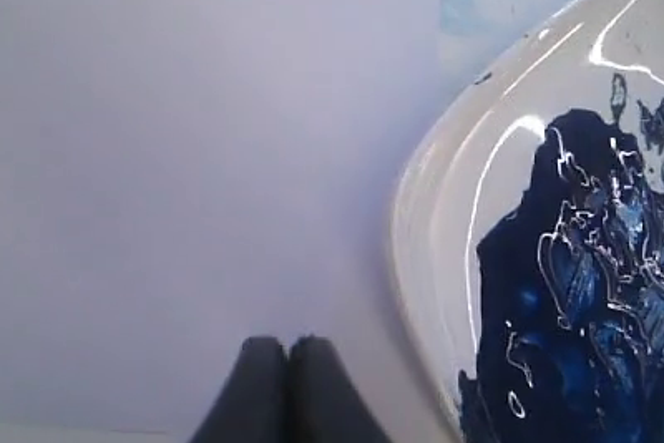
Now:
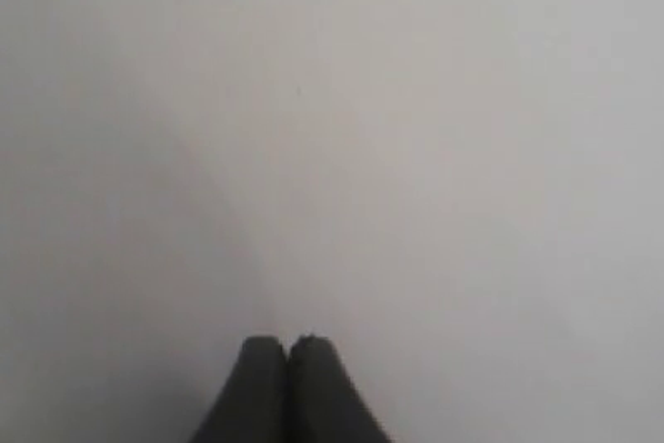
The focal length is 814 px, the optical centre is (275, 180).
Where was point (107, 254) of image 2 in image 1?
out of view
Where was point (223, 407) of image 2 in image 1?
on the gripper
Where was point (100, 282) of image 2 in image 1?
out of view
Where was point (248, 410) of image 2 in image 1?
on the gripper
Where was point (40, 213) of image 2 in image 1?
out of view
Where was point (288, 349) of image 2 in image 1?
on the gripper
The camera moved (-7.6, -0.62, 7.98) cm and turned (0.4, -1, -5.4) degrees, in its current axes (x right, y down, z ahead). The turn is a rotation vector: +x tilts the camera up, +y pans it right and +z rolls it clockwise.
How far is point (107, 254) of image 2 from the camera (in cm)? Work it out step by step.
In image 1: out of view, so can't triangulate
Depth by eye ≈ 12.8 cm
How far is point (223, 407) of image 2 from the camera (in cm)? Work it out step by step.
In image 1: it moves with the camera, so can't triangulate
Depth by eye ≈ 9.4 cm
